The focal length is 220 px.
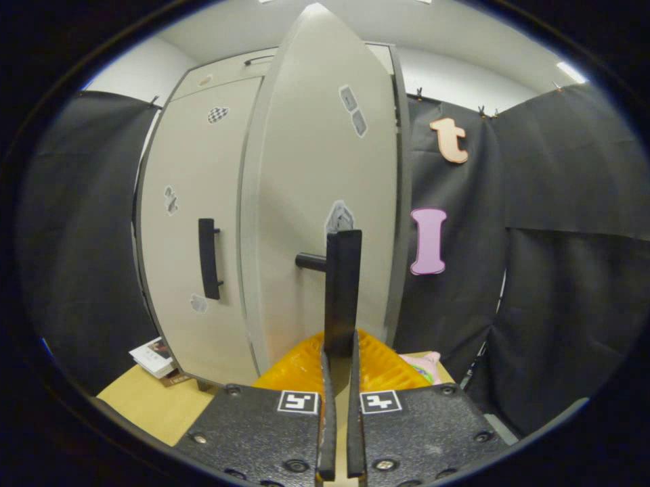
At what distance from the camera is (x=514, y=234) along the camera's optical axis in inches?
13.40

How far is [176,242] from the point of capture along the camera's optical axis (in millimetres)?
155

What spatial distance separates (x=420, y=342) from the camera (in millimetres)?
398

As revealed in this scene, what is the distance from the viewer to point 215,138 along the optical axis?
0.139m

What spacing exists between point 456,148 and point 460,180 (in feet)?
0.265

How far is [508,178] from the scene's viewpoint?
0.336 metres

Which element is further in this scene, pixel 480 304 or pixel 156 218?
pixel 480 304

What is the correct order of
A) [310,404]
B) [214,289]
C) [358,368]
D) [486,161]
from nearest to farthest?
1. [310,404]
2. [358,368]
3. [214,289]
4. [486,161]

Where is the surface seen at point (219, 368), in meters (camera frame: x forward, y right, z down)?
(0.176, -0.118, 0.152)

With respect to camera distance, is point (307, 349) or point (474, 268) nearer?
point (307, 349)

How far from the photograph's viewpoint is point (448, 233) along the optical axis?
372 millimetres

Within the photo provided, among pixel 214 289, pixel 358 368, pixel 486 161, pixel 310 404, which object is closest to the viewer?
pixel 310 404

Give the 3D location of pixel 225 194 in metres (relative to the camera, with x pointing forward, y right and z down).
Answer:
(0.139, -0.071, -0.040)

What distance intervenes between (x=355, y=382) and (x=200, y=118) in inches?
9.51

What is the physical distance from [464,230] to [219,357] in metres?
0.464

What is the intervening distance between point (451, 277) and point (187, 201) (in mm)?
450

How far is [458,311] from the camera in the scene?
38.6cm

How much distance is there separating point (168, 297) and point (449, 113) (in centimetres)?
60.5

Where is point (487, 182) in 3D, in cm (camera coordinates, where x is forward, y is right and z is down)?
(35.2, 34.7, -15.4)

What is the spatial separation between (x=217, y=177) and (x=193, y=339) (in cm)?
18.2

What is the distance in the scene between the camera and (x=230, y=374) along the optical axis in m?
0.172

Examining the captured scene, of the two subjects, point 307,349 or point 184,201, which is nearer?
point 307,349

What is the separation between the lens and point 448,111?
0.338 metres
